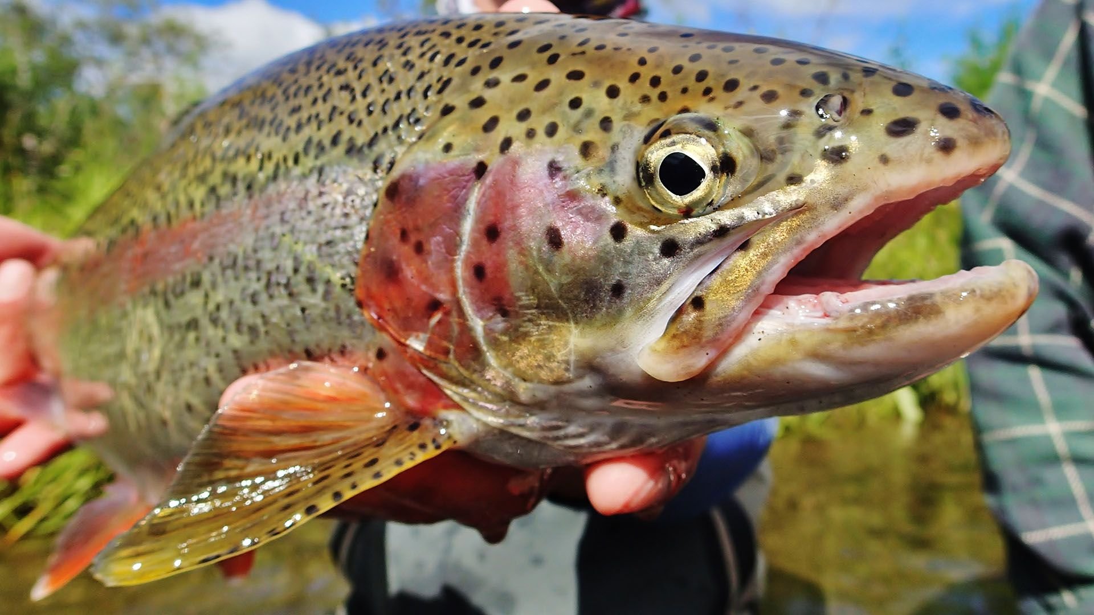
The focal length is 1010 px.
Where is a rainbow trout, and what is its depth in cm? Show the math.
Location: (503, 267)
Opposite edges: (44, 359), (1009, 144)
Apparent size = sqrt((1009 - 44)^2 + (359 - 144)^2) = 989 px
True size ≈ 30.0 cm
Distance = focal length * true size / apparent size = 1010 * 30.0 / 989 = 30.6 cm
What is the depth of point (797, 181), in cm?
25.3
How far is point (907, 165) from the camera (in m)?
0.250
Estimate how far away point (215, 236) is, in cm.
37.7
